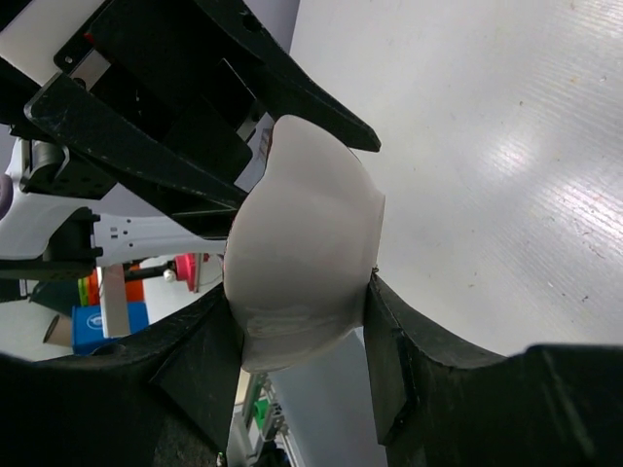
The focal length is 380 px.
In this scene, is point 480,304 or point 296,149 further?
point 480,304

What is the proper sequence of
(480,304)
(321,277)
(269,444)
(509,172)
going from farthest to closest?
(269,444) → (480,304) → (509,172) → (321,277)

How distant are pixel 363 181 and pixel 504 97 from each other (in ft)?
0.919

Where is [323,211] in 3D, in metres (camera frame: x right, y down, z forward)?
(0.001, -0.006, 0.120)

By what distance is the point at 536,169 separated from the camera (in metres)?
0.321

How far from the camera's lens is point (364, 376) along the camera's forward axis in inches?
22.73

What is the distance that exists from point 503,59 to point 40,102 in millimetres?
352

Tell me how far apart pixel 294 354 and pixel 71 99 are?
126 millimetres

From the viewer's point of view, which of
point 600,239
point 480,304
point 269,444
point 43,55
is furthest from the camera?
point 269,444

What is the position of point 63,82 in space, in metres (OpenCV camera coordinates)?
(-0.096, -0.056, 0.142)

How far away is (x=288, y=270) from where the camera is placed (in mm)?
115

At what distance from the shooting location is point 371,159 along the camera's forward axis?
0.525m

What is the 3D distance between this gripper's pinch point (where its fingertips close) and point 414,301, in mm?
350

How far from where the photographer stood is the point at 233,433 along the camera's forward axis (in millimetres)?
1098

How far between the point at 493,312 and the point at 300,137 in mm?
321

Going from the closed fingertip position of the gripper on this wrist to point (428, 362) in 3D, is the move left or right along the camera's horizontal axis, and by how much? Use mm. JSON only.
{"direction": "right", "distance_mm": 24}

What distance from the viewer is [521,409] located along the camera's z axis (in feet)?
0.116

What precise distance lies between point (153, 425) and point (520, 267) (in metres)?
0.347

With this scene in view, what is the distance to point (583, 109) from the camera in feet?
0.937

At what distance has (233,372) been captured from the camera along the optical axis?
0.118 m

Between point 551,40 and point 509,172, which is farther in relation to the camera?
point 509,172

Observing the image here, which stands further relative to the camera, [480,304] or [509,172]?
[480,304]

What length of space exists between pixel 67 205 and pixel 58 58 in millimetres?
218

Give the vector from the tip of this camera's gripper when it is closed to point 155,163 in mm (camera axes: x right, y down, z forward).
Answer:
(-61, -46, 5)

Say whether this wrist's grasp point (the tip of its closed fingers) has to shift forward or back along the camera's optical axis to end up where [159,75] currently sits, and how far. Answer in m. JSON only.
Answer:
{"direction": "forward", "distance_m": 0.024}

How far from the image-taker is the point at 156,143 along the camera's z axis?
156 mm

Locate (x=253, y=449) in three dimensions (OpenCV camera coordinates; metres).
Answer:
(-0.182, 0.605, 1.057)
